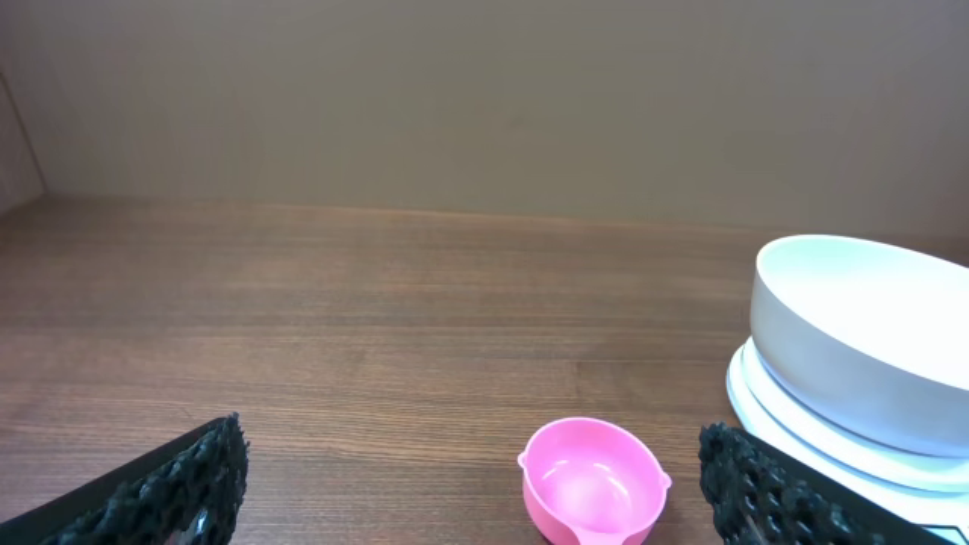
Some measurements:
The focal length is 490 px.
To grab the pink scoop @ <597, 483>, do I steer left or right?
right
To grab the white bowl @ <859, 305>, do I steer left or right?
right
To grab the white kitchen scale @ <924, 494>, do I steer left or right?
right
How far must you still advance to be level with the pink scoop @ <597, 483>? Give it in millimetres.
127 millimetres
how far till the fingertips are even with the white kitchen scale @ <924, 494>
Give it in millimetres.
115 millimetres
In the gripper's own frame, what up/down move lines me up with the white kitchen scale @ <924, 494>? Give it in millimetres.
down: 152 millimetres
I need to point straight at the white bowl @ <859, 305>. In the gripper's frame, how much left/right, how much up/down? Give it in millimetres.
right: 279 millimetres, down: 108 millimetres
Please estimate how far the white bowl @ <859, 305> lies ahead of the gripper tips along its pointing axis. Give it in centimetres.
24.6 centimetres
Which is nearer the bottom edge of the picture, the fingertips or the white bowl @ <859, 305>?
the fingertips
